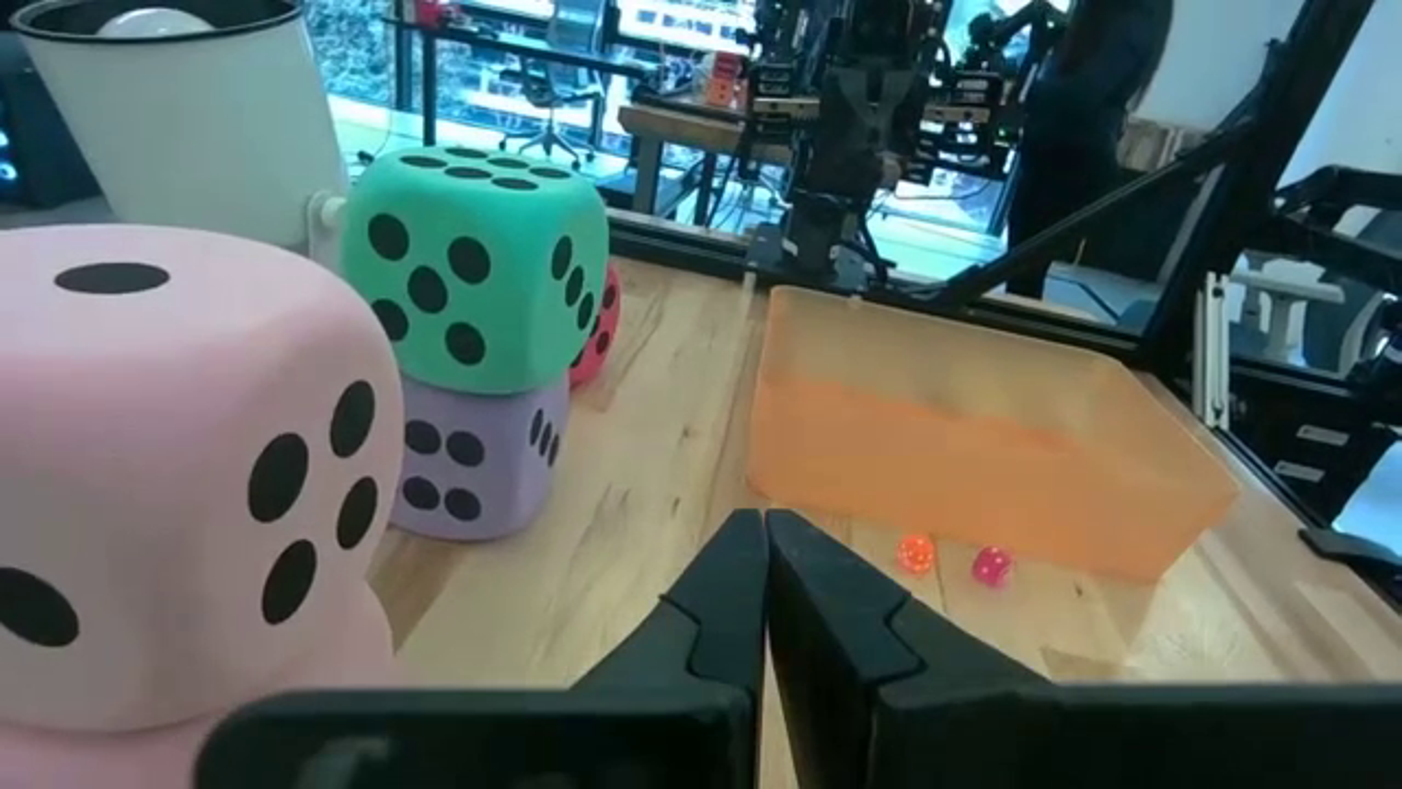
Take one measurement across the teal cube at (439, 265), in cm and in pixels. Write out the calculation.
Real size ≈ 10.0 cm
Endpoints: (342, 249), (599, 292)
Size in the image = √((599 − 342)² + (292 − 249)²) = 261 px
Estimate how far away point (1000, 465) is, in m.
0.359
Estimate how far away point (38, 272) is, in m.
0.129
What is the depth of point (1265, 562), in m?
0.426
